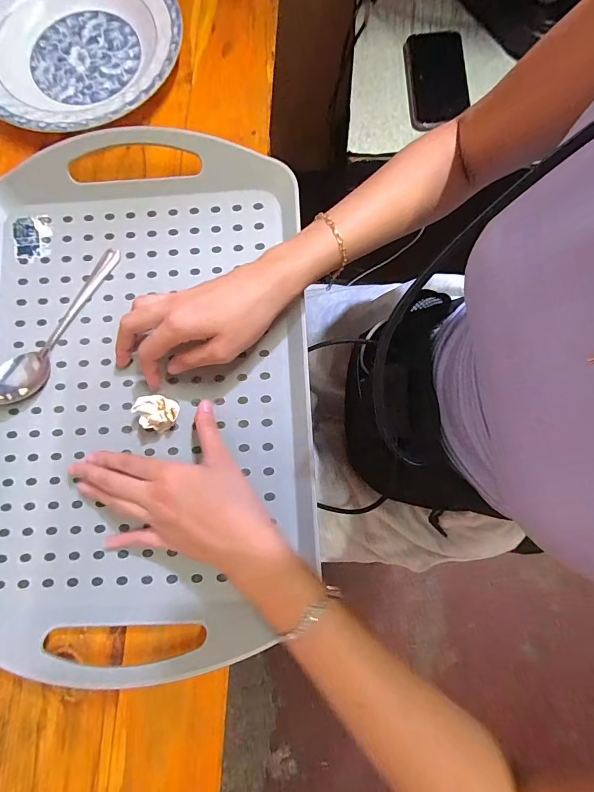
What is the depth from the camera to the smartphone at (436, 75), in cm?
54.3
